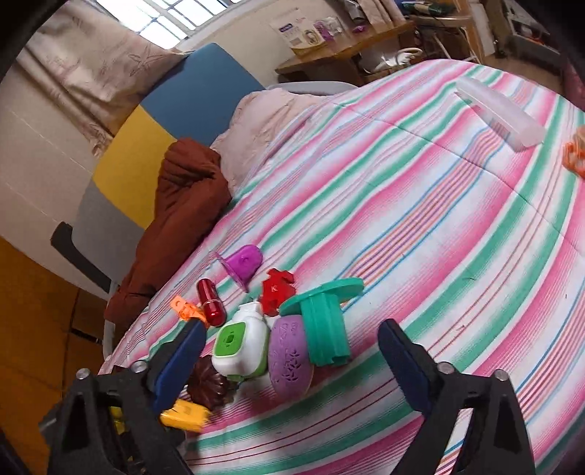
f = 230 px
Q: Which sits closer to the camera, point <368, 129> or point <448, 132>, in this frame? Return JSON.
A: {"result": "point <448, 132>"}
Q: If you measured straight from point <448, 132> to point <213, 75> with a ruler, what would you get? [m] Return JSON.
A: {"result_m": 0.811}
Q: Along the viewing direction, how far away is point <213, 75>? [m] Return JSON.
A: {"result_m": 0.595}
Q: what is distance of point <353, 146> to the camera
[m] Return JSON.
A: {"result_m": 0.266}
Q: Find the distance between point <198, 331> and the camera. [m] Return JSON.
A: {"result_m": 0.100}
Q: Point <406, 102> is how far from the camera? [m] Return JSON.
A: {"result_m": 0.248}
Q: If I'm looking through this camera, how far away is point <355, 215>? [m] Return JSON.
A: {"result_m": 0.219}
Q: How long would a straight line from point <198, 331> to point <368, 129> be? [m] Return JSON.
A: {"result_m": 0.309}
